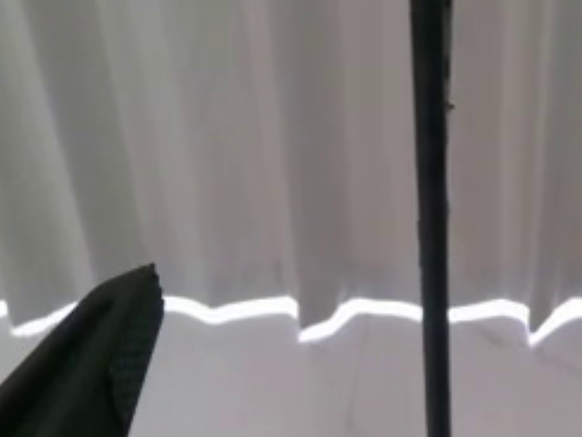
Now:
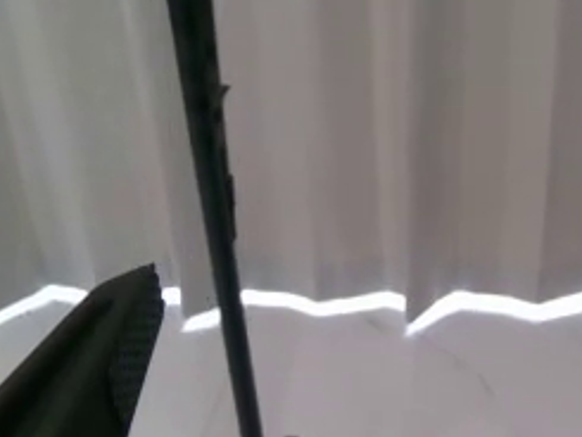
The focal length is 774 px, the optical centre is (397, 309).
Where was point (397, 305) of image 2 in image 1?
[516, 314]
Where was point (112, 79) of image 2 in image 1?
[234, 89]
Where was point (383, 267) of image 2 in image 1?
[500, 274]
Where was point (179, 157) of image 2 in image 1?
[300, 169]
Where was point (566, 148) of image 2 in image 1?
out of view
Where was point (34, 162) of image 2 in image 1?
[146, 175]
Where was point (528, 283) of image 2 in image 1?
out of view
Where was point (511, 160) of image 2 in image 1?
out of view
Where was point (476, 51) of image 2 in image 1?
out of view
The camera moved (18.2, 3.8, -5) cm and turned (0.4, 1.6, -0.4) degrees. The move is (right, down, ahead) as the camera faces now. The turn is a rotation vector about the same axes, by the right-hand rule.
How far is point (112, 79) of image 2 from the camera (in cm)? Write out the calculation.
In image 1: (234, 89)
Lens distortion: small
Without the rotation = (234, 89) rotated by (-0.4, -1.6, 0.4) degrees = (213, 92)
Parallax in x = 213 - 112 = 101 px
Pixels from centre = 213 - 397 = -184 px
Depth = (focal length · move right - pixels from centre · move ahead) / parallax = (774 · 18.2 - (-184) · (-5)) / 101 = (14086.8 - 920) / 101 = 13166.8 / 101 = 130.4 cm
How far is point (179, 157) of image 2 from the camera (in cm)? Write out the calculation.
In image 1: (300, 169)
Lens distortion: small
Without the rotation = (300, 169) rotated by (-0.4, -1.6, 0.4) degrees = (279, 173)
Parallax in x = 279 - 179 = 100 px
Pixels from centre = 279 - 397 = -118 px
Depth = (focal length · move right - pixels from centre · move ahead) / parallax = (774 · 18.2 - (-118) · (-5)) / 100 = (14086.8 - 590) / 100 = 13496.8 / 100 = 135.0 cm
